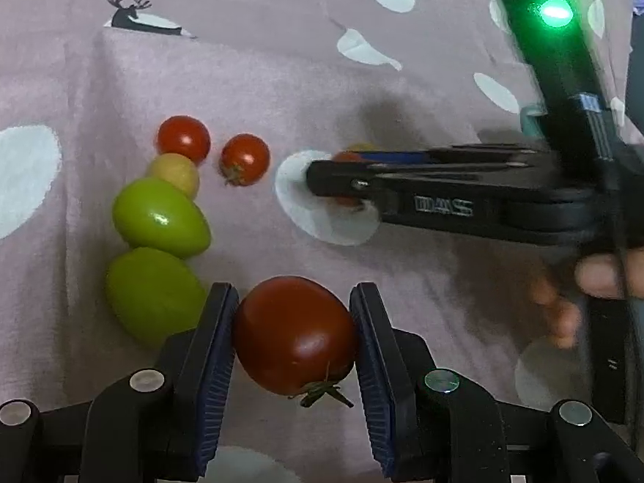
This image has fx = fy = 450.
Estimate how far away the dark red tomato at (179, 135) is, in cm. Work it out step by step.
Actual size ~ 3.0 cm
Edge pixels: (158, 129), (210, 145)
Apparent size = sqrt((210 - 158)**2 + (145 - 129)**2) = 54 px
Distance from the camera = focal length * actual size / apparent size = 450 * 3.0 / 54 = 25.0 cm
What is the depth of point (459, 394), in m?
0.07
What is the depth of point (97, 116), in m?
0.21
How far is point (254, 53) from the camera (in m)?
0.30
